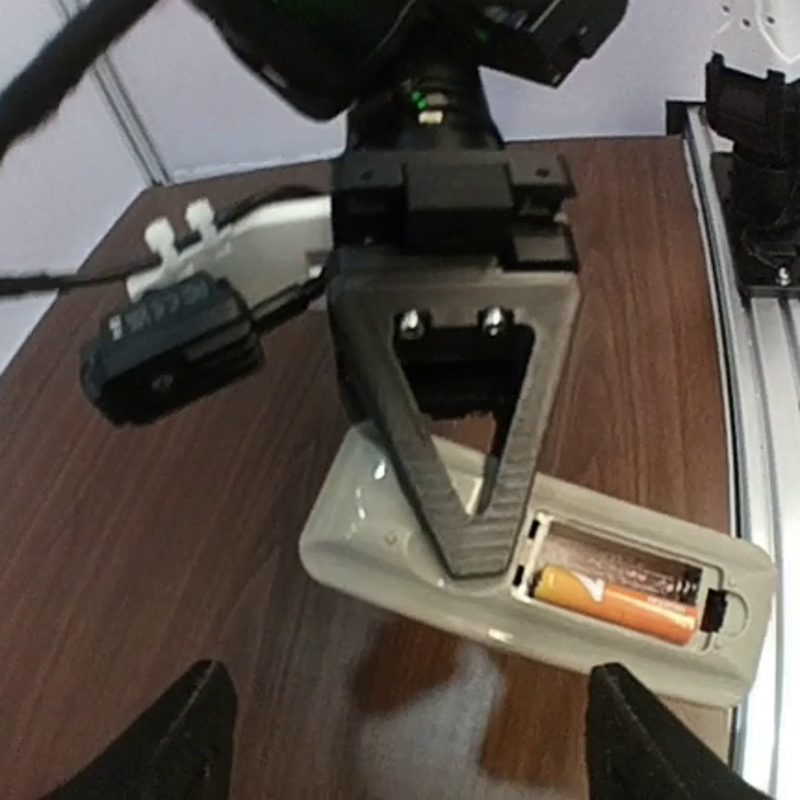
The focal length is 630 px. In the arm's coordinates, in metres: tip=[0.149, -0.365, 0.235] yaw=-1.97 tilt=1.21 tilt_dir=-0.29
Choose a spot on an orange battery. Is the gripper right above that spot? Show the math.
Orange battery: at (665, 619)
Spot straight below the gripper: (538, 796)
Error right in the picture: about 0.051 m
Error up in the picture: about 0.027 m
Picture right, in the arm's axes = (cos(yaw), sin(yaw)) = (cos(-1.97), sin(-1.97)) = (-0.389, -0.921)
Picture up, in the arm's axes = (-sin(yaw), cos(yaw)) = (0.921, -0.389)
Move = error right * picture right + error up * picture up = 0.051 * (-0.389, -0.921) + 0.027 * (0.921, -0.389) = (0.005, -0.057) m
New position = tip + move = (0.149, -0.365) + (0.005, -0.057) = (0.154, -0.422) m
Length of the move = sqrt(0.005^2 + (-0.057)^2) = 0.057 m
Lined up (within 0.02 m)? 0.057 >= 0.02, so no
